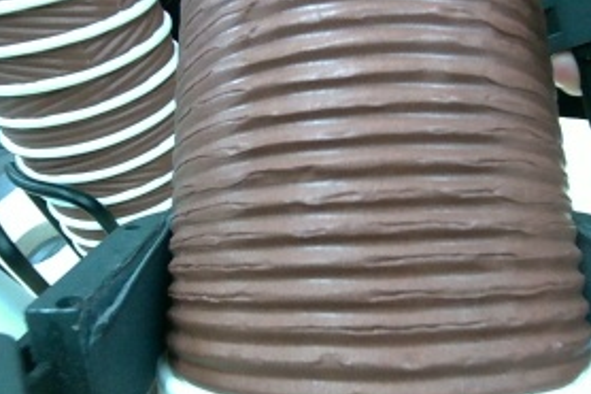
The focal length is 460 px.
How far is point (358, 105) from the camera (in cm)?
6.2
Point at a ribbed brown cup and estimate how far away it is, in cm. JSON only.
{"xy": [377, 286], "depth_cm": 5.9}
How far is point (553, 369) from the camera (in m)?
0.063
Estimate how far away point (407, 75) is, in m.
0.063
